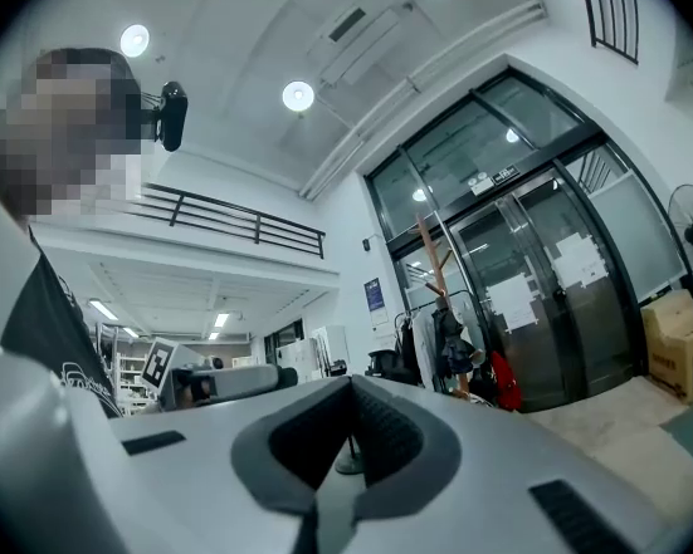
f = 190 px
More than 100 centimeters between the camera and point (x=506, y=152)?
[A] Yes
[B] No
A
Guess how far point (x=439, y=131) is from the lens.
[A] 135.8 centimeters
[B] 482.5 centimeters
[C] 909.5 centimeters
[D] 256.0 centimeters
D
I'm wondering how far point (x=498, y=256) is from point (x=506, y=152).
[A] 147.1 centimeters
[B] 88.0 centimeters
A
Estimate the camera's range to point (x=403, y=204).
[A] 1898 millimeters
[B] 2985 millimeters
B
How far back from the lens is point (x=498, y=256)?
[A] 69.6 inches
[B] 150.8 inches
A
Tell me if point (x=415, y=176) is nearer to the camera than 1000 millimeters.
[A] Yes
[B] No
B
